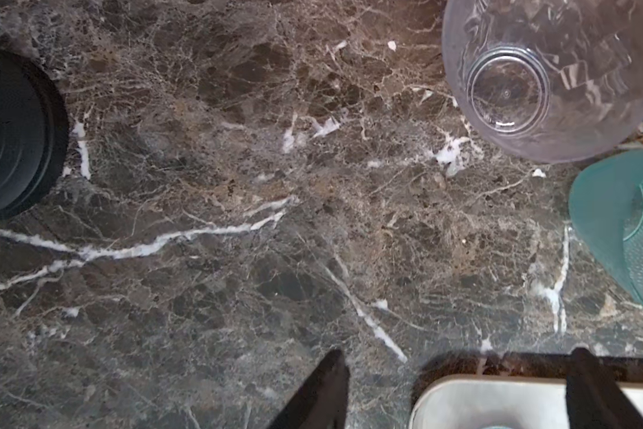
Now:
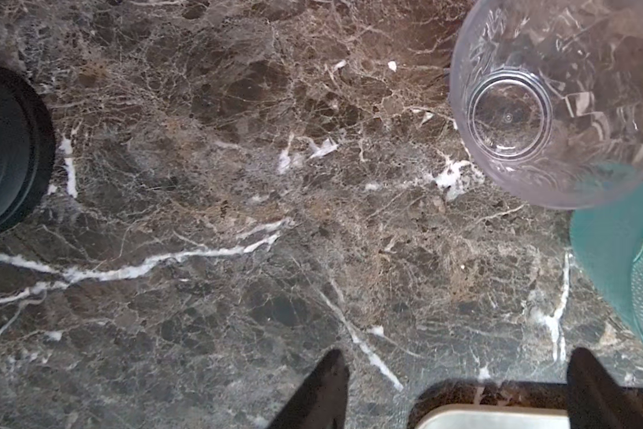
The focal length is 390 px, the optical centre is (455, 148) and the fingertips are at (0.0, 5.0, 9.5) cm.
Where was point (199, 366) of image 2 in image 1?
[209, 340]
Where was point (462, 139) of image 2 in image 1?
[463, 115]
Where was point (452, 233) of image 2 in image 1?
[453, 208]
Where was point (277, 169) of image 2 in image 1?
[281, 148]
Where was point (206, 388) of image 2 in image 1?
[217, 361]
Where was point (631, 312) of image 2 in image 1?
[629, 281]
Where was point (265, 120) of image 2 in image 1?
[269, 101]
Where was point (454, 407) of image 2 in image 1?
[457, 377]
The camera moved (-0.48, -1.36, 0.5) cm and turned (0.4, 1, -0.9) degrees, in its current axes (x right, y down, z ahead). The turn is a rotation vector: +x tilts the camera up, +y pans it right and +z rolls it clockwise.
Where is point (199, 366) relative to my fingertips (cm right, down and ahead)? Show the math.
Match in image 1: (209, 340)
Lens distortion: small
Without the rotation = (209, 340) rotated by (-0.4, -1, 0.9) degrees = (195, 342)
Disparity in y = 342 - 366 = -24 px
Pixels from centre = 342 - 148 = 194 px
Depth = (focal length * move down - pixels from centre * move ahead) / disparity = (390 * (-1.36) - 194 * 0.5) / (-24) = (-530.4 - 97) / (-24) = -627.4 / (-24) = 26.1 cm
Right of the camera ≈ -17.1 cm
Down from the camera ≈ 13.7 cm
From the fingertips = (right, down, depth) - fingertips = (-17.1, 13.7, 26.1) - (0.0, 5.0, 9.5) = (-17.1, 8.7, 16.6) cm
Would closing now pinch that exact spot? no
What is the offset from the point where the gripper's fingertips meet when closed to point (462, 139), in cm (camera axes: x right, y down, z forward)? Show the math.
Match in image 1: (463, 115)
Lens distortion: small, but non-square pixels can throw off triangulation
Depth ≈ 15.9 cm
Right of the camera = (x - centre x) * depth / focal length = (462 - 455) * 15.9 / 390 = 0.3 cm
Down from the camera = (y - centre y) * depth / focal length = (139 - 148) * 15.9 / 390 = -0.4 cm
From the fingertips = (right, down, depth) - fingertips = (0.3, -0.4, 15.9) - (0.0, 5.0, 9.5) = (0.3, -5.4, 6.4) cm
Would closing now pinch that exact spot? no
